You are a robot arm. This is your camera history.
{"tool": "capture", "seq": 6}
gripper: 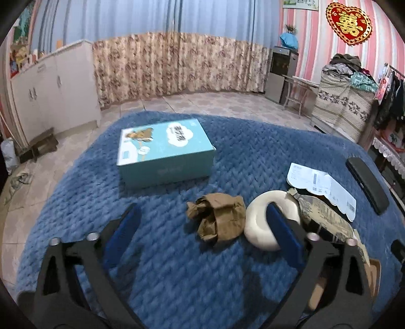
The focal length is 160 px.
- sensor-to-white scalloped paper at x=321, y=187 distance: 17 centimeters.
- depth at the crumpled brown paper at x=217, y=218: 12 centimeters.
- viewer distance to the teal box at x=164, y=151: 16 centimeters.
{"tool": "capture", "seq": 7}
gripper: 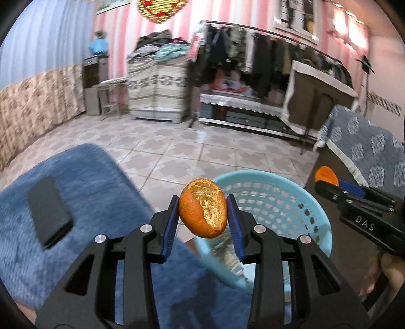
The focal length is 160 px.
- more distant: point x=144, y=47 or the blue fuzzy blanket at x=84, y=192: Point x=144, y=47.
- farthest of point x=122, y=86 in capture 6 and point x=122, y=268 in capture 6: Point x=122, y=86 in capture 6.
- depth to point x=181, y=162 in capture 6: 17 centimeters.
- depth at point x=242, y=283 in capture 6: 10 centimeters.
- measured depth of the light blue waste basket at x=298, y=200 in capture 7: 29 centimeters.
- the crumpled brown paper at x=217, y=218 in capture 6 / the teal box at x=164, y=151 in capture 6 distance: 9 centimeters.
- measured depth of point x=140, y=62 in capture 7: 150 centimeters.
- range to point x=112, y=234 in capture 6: 7 centimeters.
